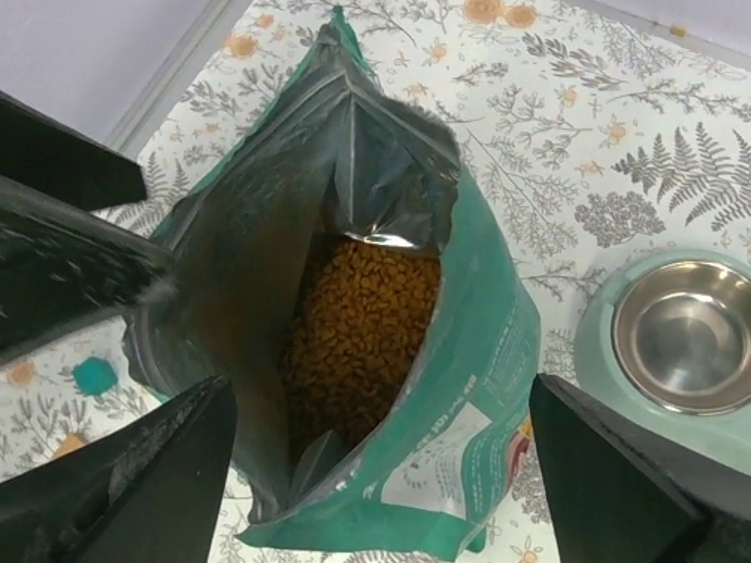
Prompt: Which way to the feeder near column 594, row 336 from the tool tip, left or right?
Response: Should be right.

Prompt: What distance along the pointing axis separates the jaws from the feeder near column 594, row 336?
Response: Approximately 8.8 in.

